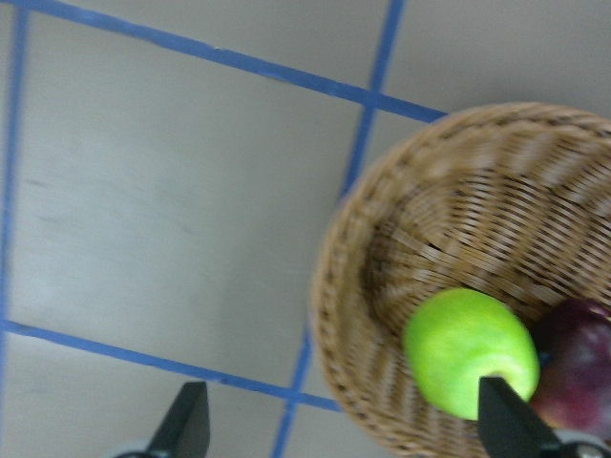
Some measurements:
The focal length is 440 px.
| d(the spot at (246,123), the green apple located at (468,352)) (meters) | 0.208 |
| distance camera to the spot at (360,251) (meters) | 0.308 |
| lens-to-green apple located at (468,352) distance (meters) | 0.274 |
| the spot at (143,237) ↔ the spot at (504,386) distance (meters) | 0.267 |
